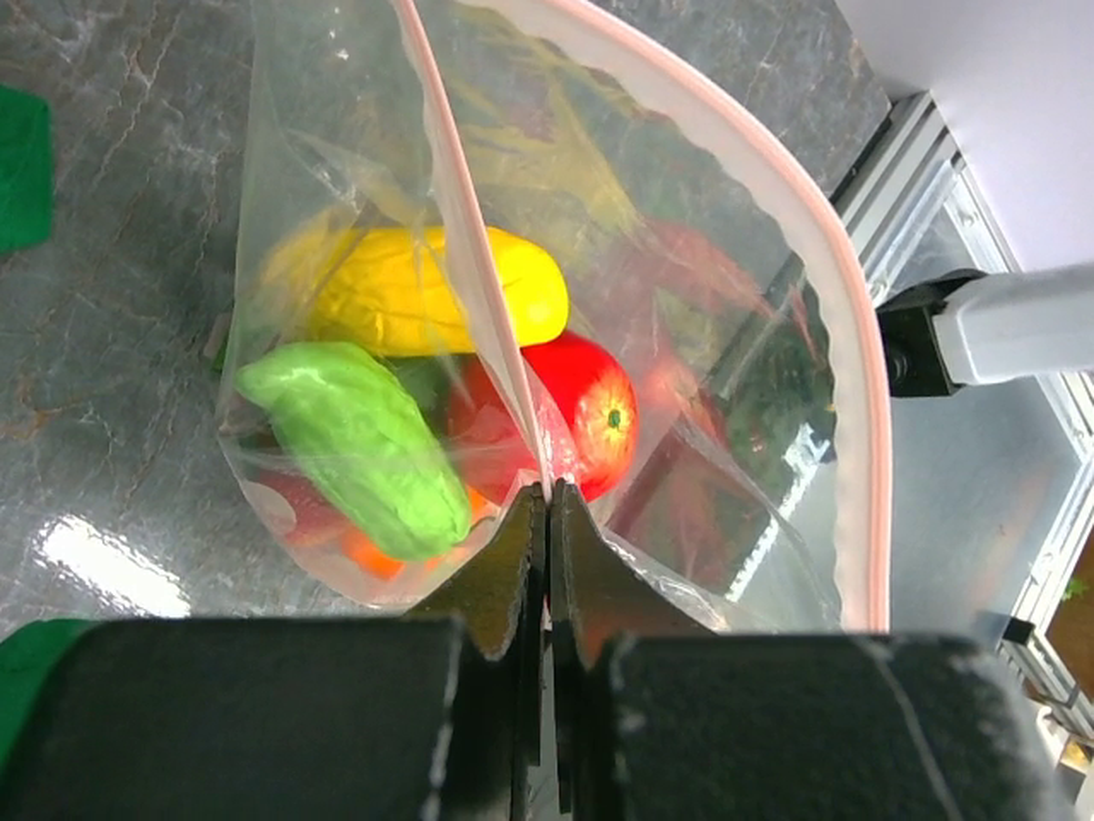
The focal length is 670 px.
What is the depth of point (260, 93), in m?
0.359
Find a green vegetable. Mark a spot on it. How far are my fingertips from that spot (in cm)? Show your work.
Where the fingertips would meet: at (549, 497), depth ~ 14.9 cm
Green vegetable: at (354, 431), depth ~ 23.5 cm
Forward = object depth - fingertip depth = 23.5 - 14.9 = 8.6 cm
Right of the fingertips ~ -6.9 cm
Down from the fingertips ~ -1.2 cm
Distance = sqrt(forward**2 + right**2 + down**2) = sqrt(8.6**2 + (-6.9)**2 + (-1.2)**2) = 11.1 cm
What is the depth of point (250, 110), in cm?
35.5
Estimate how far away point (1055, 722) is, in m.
0.777
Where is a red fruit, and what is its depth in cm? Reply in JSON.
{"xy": [587, 383], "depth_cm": 26.7}
